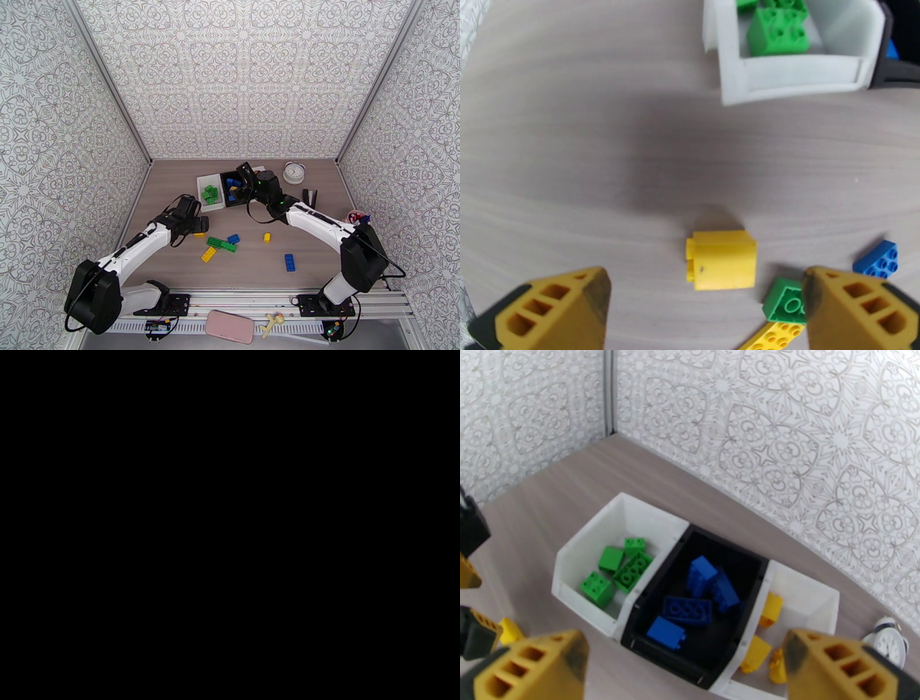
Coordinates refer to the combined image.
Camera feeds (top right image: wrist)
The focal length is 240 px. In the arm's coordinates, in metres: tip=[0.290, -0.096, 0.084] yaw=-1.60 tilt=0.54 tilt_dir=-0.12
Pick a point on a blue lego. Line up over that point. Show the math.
Blue lego: at (877, 259)
Spot straight below the gripper: (700, 253)
Error right in the picture ≈ 0.160 m
Error up in the picture ≈ -0.028 m
Picture right, in the arm's axes = (cos(yaw), sin(yaw)) = (cos(-1.60), sin(-1.60)) = (-0.029, -1.000)
Picture up, in the arm's axes = (-sin(yaw), cos(yaw)) = (1.000, -0.029)
Move = error right × picture right + error up × picture up = 0.160 × (-0.029, -1.000) + (-0.028) × (1.000, -0.029) = (-0.033, -0.159) m
Target = tip + move = (0.290, -0.096) + (-0.033, -0.159) = (0.257, -0.255) m
Distance to move = √((-0.033)² + (-0.159)²) = 0.162 m
Lined up already (within 0.02 m)? 0.162 ≥ 0.02, so no
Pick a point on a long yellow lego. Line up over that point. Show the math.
Long yellow lego: at (773, 337)
Spot straight below the gripper: (700, 253)
Error right in the picture ≈ 0.063 m
Error up in the picture ≈ -0.088 m
Picture right, in the arm's axes = (cos(yaw), sin(yaw)) = (cos(-1.60), sin(-1.60)) = (-0.029, -1.000)
Picture up, in the arm's axes = (-sin(yaw), cos(yaw)) = (1.000, -0.029)
Move = error right × picture right + error up × picture up = 0.063 × (-0.029, -1.000) + (-0.088) × (1.000, -0.029) = (-0.090, -0.060) m
Target = tip + move = (0.290, -0.096) + (-0.090, -0.060) = (0.200, -0.156) m
Distance to move = √((-0.090)² + (-0.060)²) = 0.108 m
Lined up already (within 0.02 m)? 0.108 ≥ 0.02, so no
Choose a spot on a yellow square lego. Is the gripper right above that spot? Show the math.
Yellow square lego: at (721, 259)
Spot straight below the gripper: (700, 253)
Error right in the picture ≈ 0.013 m
Error up in the picture ≈ -0.004 m
Picture right, in the arm's axes = (cos(yaw), sin(yaw)) = (cos(-1.60), sin(-1.60)) = (-0.029, -1.000)
Picture up, in the arm's axes = (-sin(yaw), cos(yaw)) = (1.000, -0.029)
Move = error right × picture right + error up × picture up = 0.013 × (-0.029, -1.000) + (-0.004) × (1.000, -0.029) = (-0.004, -0.013) m
Target = tip + move = (0.290, -0.096) + (-0.004, -0.013) = (0.286, -0.109) m
Distance to move = √((-0.004)² + (-0.013)²) = 0.014 m
Lined up (within 0.02 m)? 0.014 < 0.02, so yes
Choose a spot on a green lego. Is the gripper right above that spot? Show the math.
Green lego: at (785, 300)
Spot straight below the gripper: (700, 253)
Error right in the picture ≈ 0.064 m
Error up in the picture ≈ -0.045 m
Picture right, in the arm's axes = (cos(yaw), sin(yaw)) = (cos(-1.60), sin(-1.60)) = (-0.029, -1.000)
Picture up, in the arm's axes = (-sin(yaw), cos(yaw)) = (1.000, -0.029)
Move = error right × picture right + error up × picture up = 0.064 × (-0.029, -1.000) + (-0.045) × (1.000, -0.029) = (-0.047, -0.063) m
Target = tip + move = (0.290, -0.096) + (-0.047, -0.063) = (0.243, -0.159) m
Distance to move = √((-0.047)² + (-0.063)²) = 0.079 m
Lined up (within 0.02 m)? 0.079 ≥ 0.02, so no
